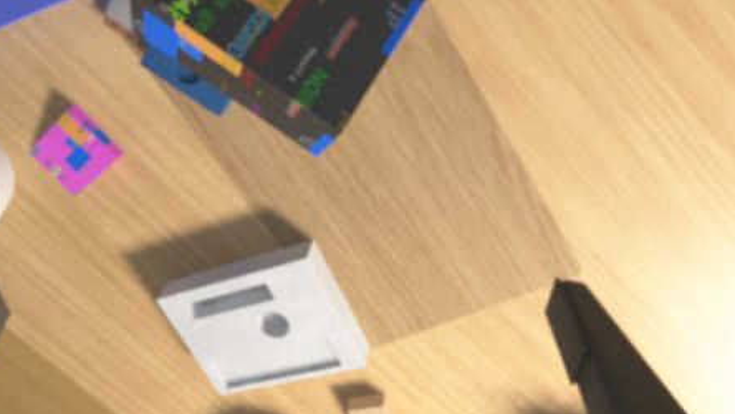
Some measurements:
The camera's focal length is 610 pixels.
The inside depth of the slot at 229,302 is 1.9 cm.
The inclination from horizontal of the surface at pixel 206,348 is 0°.
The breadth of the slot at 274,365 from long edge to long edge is 3.4 cm.
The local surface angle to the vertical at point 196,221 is 90°.
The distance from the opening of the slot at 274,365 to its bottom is 0.4 cm.
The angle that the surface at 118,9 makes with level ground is 2°.
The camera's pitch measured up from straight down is 31°.
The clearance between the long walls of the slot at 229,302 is 1.9 cm.
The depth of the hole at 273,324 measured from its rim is 1.2 cm.
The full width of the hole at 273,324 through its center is 3.1 cm.
